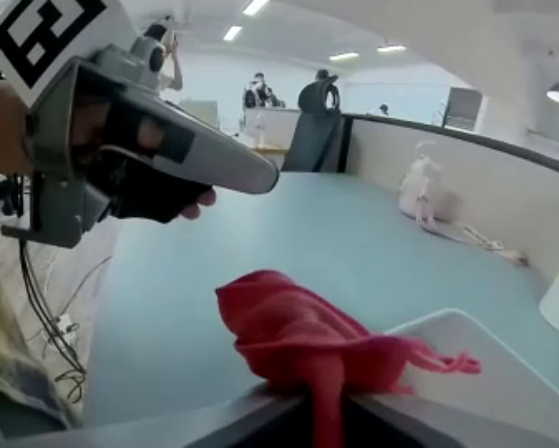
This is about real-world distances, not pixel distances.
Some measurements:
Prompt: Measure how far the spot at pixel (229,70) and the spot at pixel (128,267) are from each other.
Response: 215.5 in

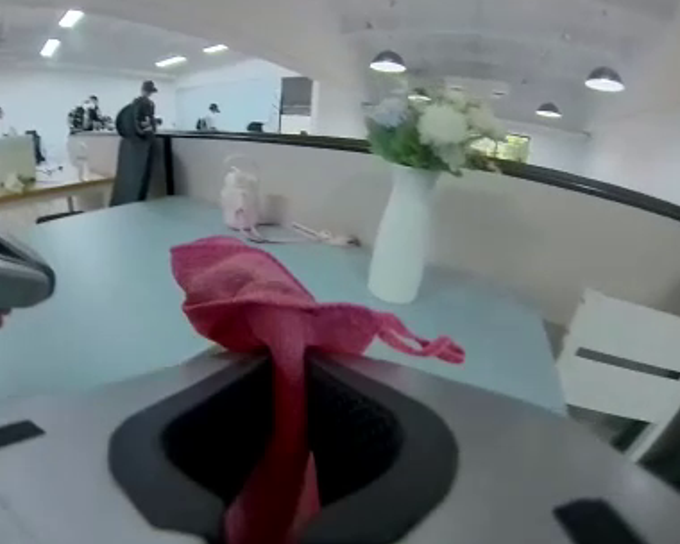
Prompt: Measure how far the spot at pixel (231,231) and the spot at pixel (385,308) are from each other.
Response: 17.3 in

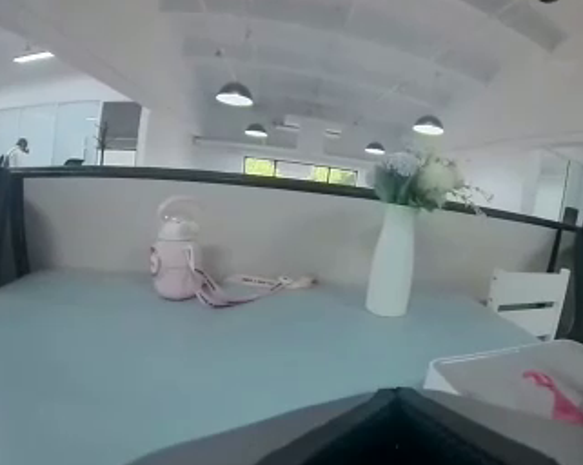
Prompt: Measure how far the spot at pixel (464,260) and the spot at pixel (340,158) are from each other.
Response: 208.5 in

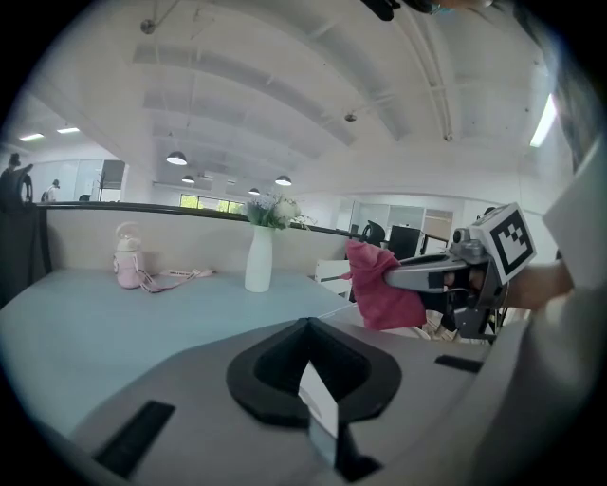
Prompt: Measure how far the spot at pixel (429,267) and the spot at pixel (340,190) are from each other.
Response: 149.9 in

